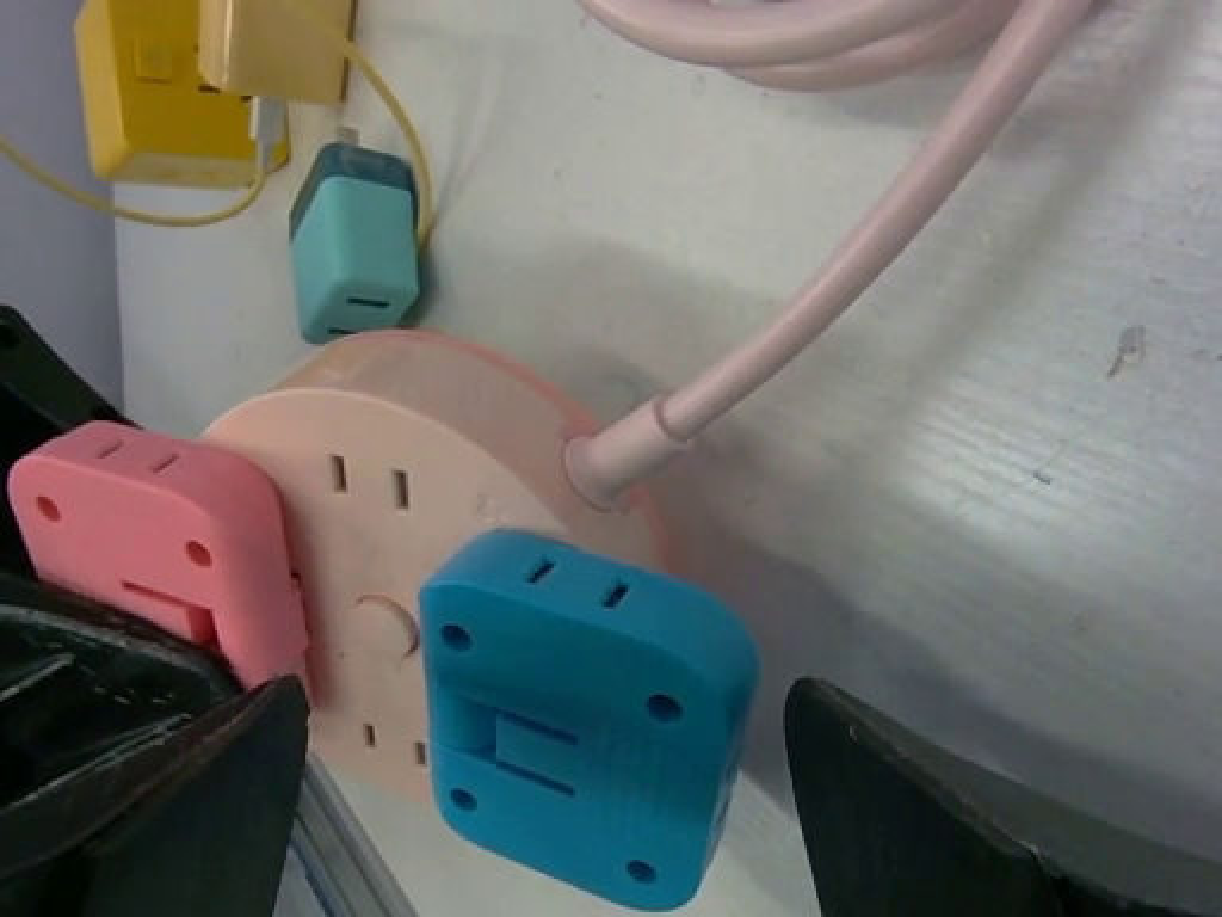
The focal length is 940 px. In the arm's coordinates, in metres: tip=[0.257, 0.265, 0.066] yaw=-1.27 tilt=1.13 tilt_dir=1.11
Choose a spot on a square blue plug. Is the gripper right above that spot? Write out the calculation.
Square blue plug: pixel (588, 719)
Going straight down, the gripper lands at: (544, 700)
Gap right in the image ≈ 0.009 m
Gap up in the image ≈ -0.001 m
Image right, in the arm's axes = (cos(yaw), sin(yaw)) = (cos(-1.27), sin(-1.27)) = (0.296, -0.955)
Image up, in the arm's axes = (-sin(yaw), cos(yaw)) = (0.955, 0.296)
Move = gap right × image right + gap up × image up = 0.009 × (0.296, -0.955) + (-0.001) × (0.955, 0.296) = (0.002, -0.009) m
Target = tip + move = (0.257, 0.265) + (0.002, -0.009) = (0.259, 0.256) m
Length of the move = √(0.002² + (-0.009)²) = 0.009 m
Lined up (within 0.02 m)? 0.009 < 0.02, so yes
